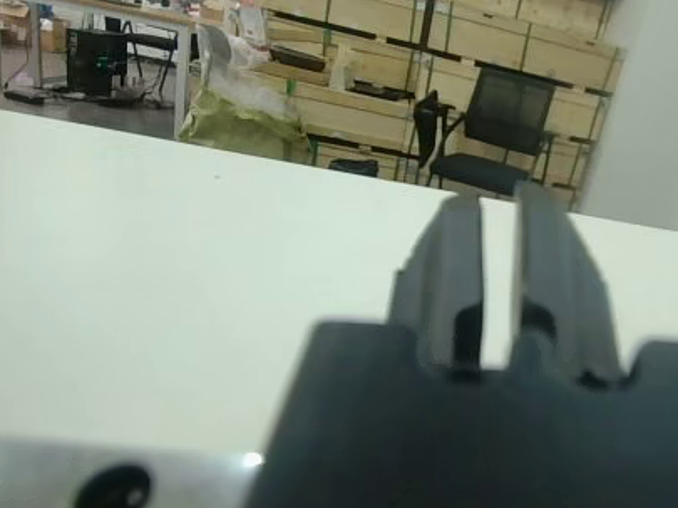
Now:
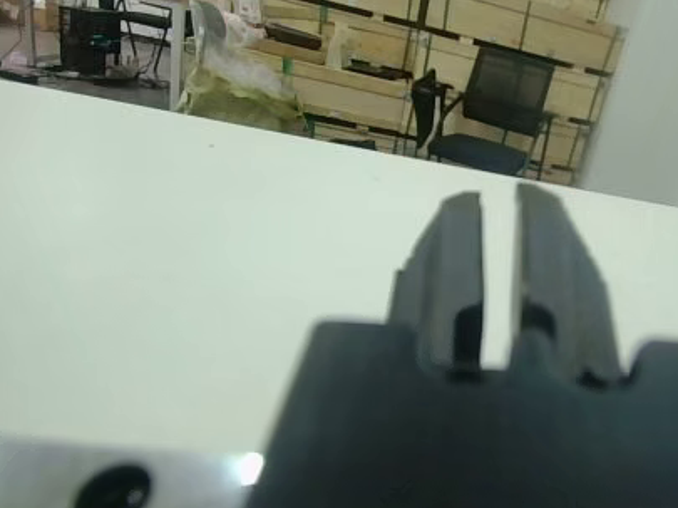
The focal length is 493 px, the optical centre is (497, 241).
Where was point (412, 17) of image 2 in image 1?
[415, 39]
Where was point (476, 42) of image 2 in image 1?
[477, 64]
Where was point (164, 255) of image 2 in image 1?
[171, 294]
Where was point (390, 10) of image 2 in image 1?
[393, 33]
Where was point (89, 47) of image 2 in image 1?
[95, 69]
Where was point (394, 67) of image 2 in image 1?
[396, 88]
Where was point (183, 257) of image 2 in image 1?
[189, 296]
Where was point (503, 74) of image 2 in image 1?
[504, 95]
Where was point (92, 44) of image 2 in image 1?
[99, 66]
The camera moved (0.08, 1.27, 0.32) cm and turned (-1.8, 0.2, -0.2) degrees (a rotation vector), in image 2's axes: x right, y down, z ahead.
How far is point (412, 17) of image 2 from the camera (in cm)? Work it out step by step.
Match in image 1: (415, 39)
Lens distortion: small
With the camera's turn undone = (415, 39) rotated by (1.8, -0.2, 0.2) degrees = (413, 20)
Parallax in y = 20 - 17 = 3 px, too small to triangulate
Depth by eye ≈ 241.3 cm
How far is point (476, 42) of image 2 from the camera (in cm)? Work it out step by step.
Match in image 1: (477, 64)
Lens distortion: small
With the camera's turn undone = (477, 64) rotated by (1.8, -0.2, 0.2) degrees = (476, 46)
Parallax in y = 46 - 42 = 4 px, too small to triangulate
Depth by eye ≈ 241.7 cm
